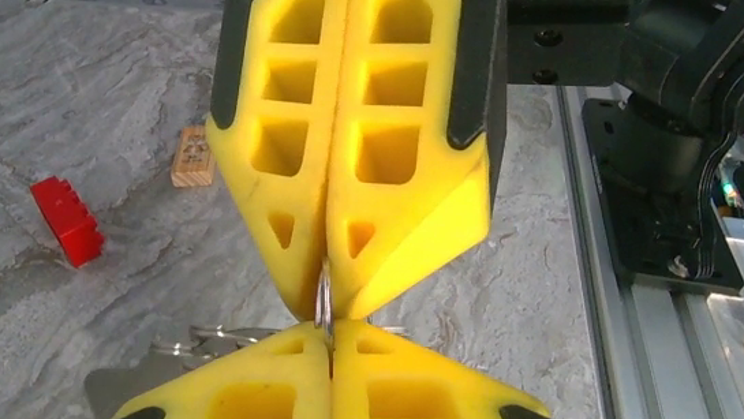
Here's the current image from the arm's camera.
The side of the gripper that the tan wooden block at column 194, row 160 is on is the left.
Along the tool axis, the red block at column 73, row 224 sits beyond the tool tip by twenty-two centimetres.
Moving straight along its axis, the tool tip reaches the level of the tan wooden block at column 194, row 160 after thirty-one centimetres.
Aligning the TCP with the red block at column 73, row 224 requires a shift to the left.
